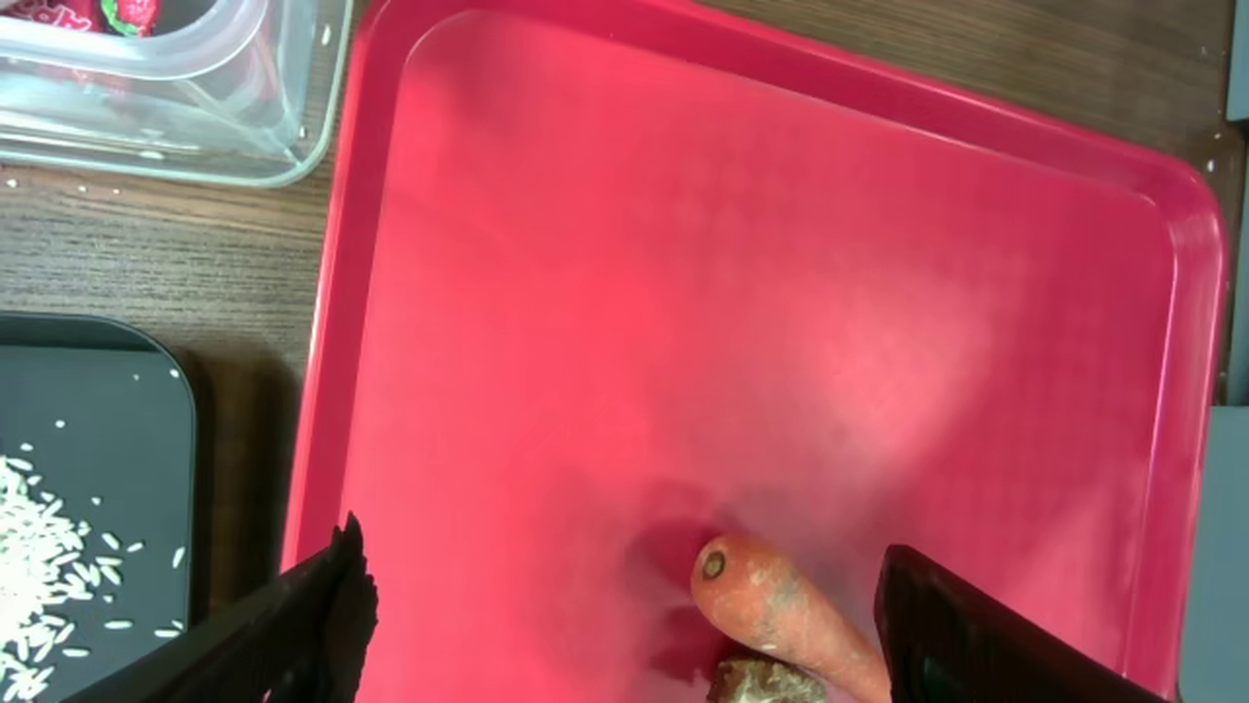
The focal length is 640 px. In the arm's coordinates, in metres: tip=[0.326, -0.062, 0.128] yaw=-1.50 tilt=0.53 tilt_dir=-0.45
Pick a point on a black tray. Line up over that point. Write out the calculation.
Black tray: at (92, 377)
Spot straight below the gripper: (514, 443)
Gap right in the image: about -0.129 m
Gap up in the image: about 0.024 m
Image right, in the arm's axes = (cos(yaw), sin(yaw)) = (cos(-1.50), sin(-1.50)) = (0.071, -0.997)
Image up, in the arm's axes = (-sin(yaw), cos(yaw)) = (0.997, 0.071)
Move = gap right * image right + gap up * image up = -0.129 * (0.071, -0.997) + 0.024 * (0.997, 0.071) = (0.015, 0.130) m
Target = tip + move = (0.326, -0.062) + (0.015, 0.130) = (0.341, 0.068) m
Length of the move = sqrt(0.015^2 + 0.130^2) = 0.131 m
Already lined up (within 0.02 m)? 0.131 >= 0.02, so no
